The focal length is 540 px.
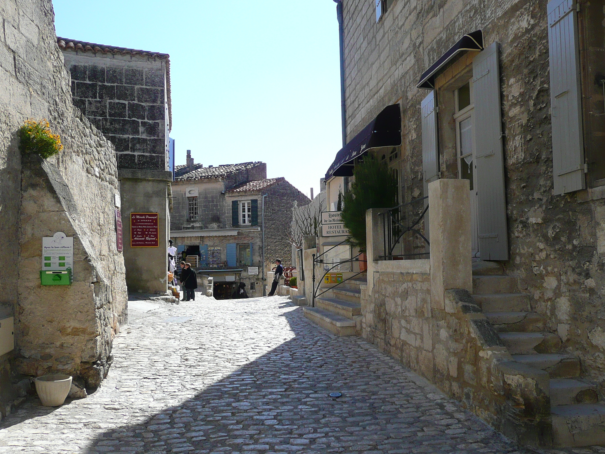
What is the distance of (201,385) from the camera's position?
5453mm

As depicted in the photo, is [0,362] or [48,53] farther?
[48,53]

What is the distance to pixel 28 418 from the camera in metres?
4.29

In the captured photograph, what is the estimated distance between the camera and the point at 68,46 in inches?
479

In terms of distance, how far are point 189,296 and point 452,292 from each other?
40.0 ft

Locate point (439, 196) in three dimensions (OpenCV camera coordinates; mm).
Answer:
(1272, -285, 5054)

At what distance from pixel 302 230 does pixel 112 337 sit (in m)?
17.9

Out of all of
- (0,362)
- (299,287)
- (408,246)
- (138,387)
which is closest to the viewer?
(0,362)

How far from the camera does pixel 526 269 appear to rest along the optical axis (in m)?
5.15

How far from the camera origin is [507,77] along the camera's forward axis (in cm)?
558

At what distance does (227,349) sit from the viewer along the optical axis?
739 cm

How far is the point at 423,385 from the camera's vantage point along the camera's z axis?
17.3ft

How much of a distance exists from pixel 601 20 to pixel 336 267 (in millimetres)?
7886

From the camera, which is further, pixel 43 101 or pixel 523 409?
pixel 43 101

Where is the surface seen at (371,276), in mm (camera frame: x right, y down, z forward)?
(957, 689, 7520)

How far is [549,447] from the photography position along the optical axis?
3.58 meters

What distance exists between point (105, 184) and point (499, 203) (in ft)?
17.6

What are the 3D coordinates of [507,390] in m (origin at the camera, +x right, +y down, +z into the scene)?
(1.45, 1.15, 3.81)

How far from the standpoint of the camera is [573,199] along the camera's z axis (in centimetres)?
440

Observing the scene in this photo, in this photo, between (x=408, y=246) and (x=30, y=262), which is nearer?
(x=30, y=262)

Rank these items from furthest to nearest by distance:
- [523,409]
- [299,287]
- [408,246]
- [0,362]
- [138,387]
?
1. [299,287]
2. [408,246]
3. [138,387]
4. [0,362]
5. [523,409]

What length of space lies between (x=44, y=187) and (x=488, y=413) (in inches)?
166

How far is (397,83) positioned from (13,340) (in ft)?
22.4
